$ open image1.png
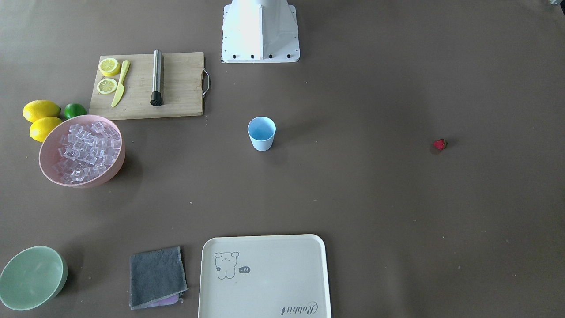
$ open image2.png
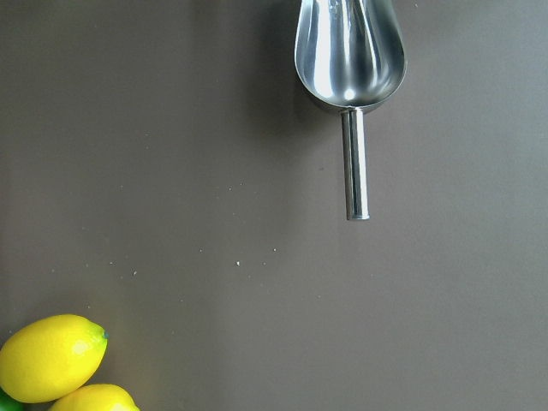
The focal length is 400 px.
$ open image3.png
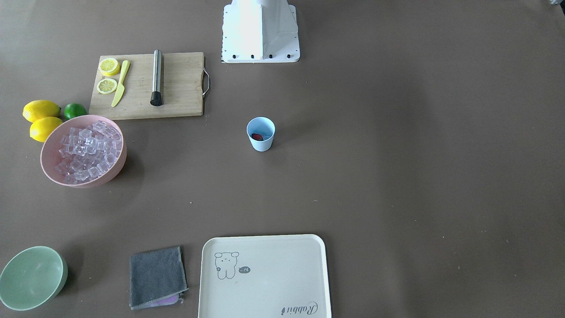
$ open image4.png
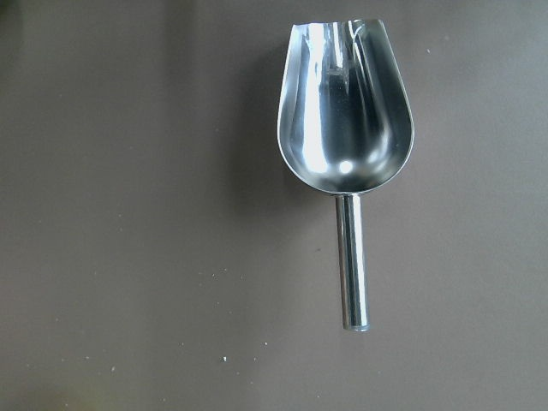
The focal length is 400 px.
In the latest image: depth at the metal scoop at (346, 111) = 30.1 centimetres
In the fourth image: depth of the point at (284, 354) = 33.0 centimetres
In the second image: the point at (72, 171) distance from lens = 37.6 centimetres
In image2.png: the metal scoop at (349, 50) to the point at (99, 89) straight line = 23.8 centimetres
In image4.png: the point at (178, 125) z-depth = 33.3 centimetres
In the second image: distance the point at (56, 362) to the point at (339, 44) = 35.8 centimetres
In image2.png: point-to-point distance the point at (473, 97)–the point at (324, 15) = 16.4 centimetres
